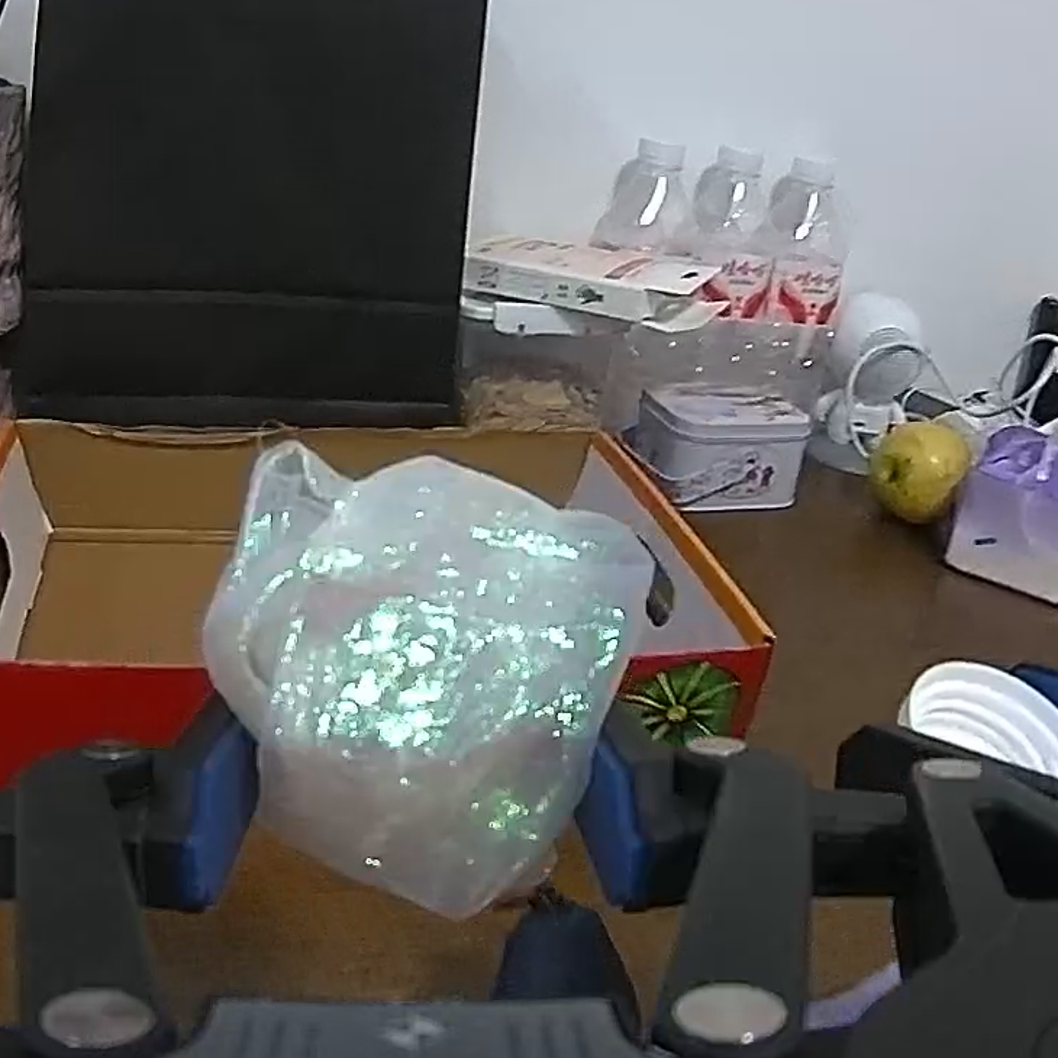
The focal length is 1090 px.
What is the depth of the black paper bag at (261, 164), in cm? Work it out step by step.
Real size ≈ 25.1 cm
Edge pixels: (29, 147), (468, 180)
Apparent size = √((468 - 29)² + (180 - 147)²) = 440 px
Distance = focal length × real size / apparent size = 1090 × 25.1 / 440 = 62.2 cm
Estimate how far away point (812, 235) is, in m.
0.755
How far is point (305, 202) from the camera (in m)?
0.605
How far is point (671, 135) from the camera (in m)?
0.742
